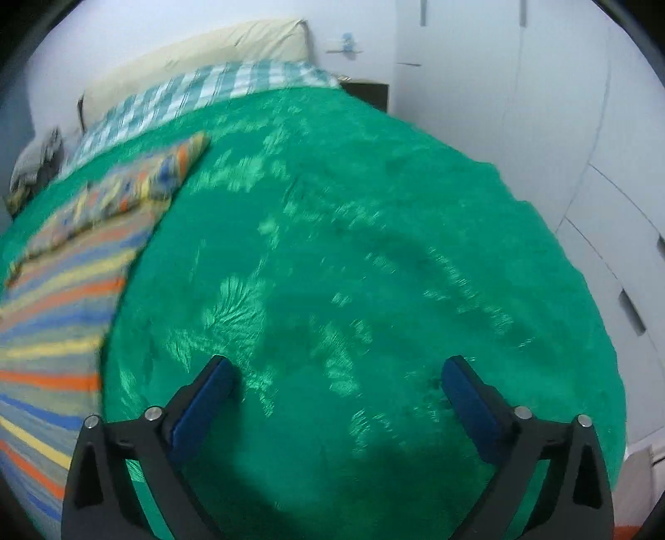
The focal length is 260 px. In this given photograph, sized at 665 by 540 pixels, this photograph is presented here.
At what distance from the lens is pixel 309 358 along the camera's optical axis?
0.117 meters

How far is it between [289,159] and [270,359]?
216mm

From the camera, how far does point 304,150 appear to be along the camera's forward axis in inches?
10.33

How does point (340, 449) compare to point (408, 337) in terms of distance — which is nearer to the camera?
point (340, 449)

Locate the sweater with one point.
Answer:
(62,299)

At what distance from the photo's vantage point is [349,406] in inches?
4.06

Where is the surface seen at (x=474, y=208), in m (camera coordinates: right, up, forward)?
(0.119, 0.066, 0.194)

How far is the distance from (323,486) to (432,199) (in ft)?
0.697

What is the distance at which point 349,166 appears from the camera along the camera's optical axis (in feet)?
0.759

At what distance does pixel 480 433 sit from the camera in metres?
0.066

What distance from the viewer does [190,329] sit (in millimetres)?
125

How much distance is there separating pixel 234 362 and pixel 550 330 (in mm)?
189

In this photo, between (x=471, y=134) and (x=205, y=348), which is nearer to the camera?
(x=205, y=348)

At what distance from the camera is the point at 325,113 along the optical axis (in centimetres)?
36.7

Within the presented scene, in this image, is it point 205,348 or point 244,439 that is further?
point 205,348

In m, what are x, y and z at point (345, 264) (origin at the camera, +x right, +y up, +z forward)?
(0.005, 0.012, 0.152)

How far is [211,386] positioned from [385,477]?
0.080 m

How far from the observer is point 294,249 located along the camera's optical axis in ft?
0.530
